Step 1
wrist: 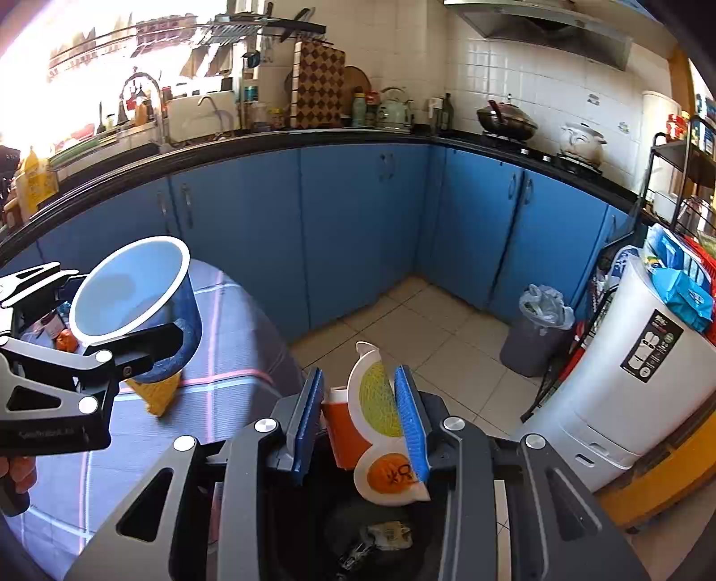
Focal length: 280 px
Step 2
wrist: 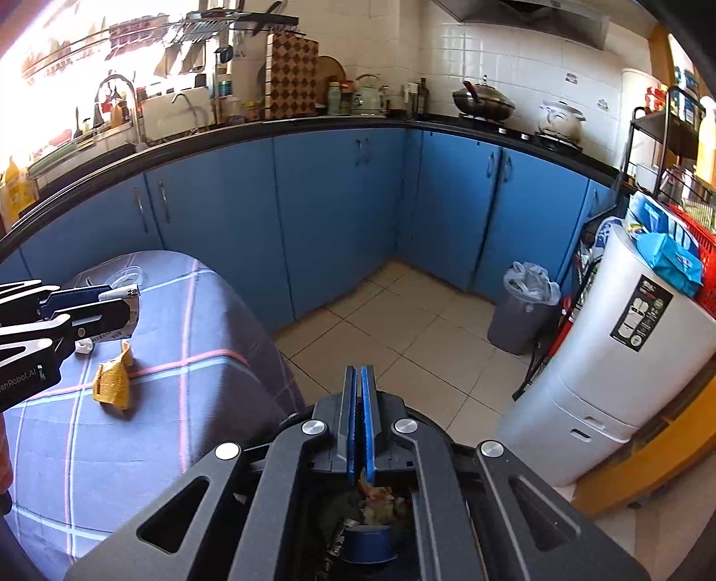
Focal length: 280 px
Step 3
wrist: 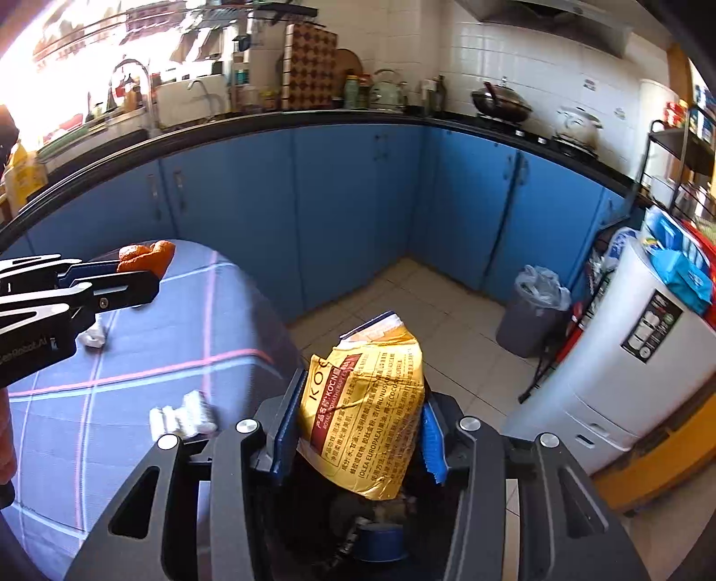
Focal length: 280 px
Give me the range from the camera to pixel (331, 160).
78.2cm
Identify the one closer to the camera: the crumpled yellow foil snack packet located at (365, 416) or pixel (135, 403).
the crumpled yellow foil snack packet located at (365, 416)
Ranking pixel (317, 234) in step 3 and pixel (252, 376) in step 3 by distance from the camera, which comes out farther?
pixel (317, 234) in step 3
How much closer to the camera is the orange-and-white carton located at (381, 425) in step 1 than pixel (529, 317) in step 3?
77.4cm
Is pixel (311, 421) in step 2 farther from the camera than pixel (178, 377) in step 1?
nope
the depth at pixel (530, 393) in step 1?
89.5cm
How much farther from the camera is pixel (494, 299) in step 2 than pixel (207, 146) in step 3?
70.6cm
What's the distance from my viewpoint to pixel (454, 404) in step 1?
87.9cm
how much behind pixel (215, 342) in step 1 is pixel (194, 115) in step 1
43.6cm
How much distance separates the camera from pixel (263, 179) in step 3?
65.8cm
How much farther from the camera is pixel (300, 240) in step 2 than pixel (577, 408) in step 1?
49.8cm
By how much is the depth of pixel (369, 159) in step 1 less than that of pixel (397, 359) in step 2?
13.7cm
